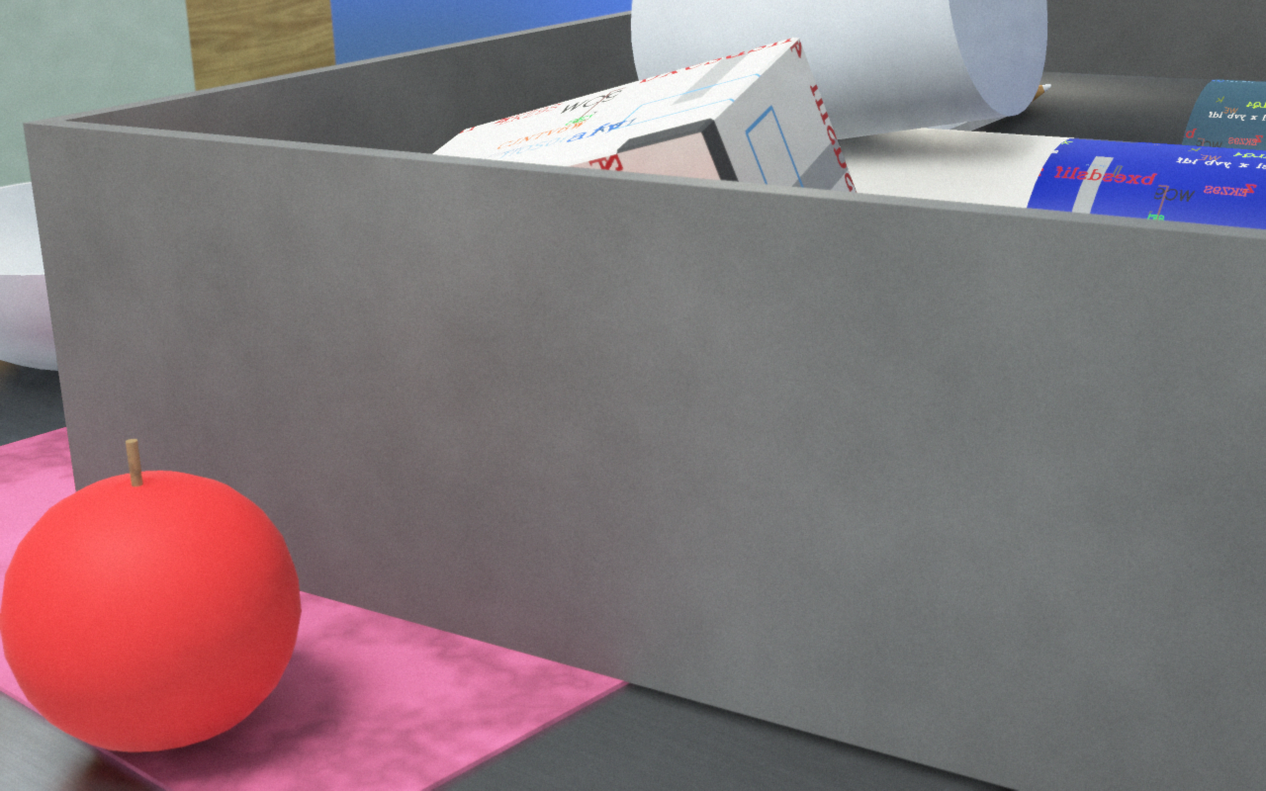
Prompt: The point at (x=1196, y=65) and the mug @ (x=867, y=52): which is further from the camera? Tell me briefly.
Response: Looks like the point at (x=1196, y=65).

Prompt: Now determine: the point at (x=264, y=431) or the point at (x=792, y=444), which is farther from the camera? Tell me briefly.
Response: The point at (x=264, y=431) lies farther out.

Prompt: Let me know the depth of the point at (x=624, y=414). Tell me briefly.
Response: Depth: 38.3 cm.

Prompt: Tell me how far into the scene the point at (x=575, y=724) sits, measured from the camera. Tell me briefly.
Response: I'd estimate 38.9 cm.

